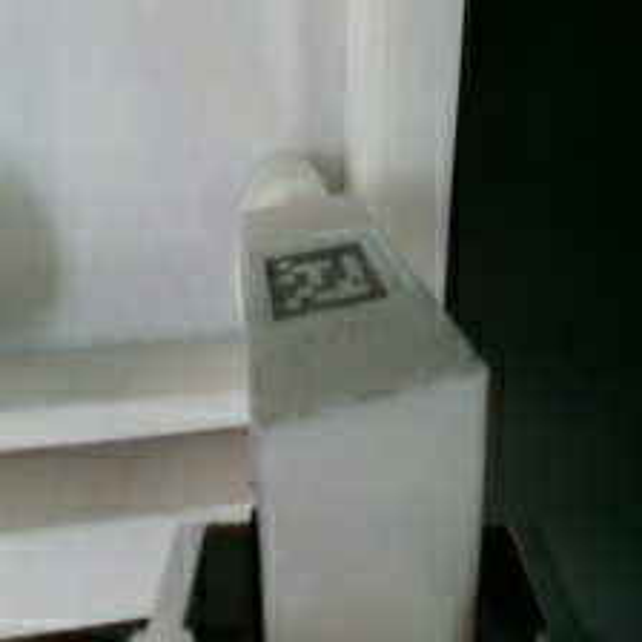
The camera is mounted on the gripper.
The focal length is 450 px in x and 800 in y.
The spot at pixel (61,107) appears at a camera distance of 12.8 cm.
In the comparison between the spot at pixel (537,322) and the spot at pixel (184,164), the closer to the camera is the spot at pixel (184,164).
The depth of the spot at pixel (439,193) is 12.9 cm.
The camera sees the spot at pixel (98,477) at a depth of 13.3 cm.
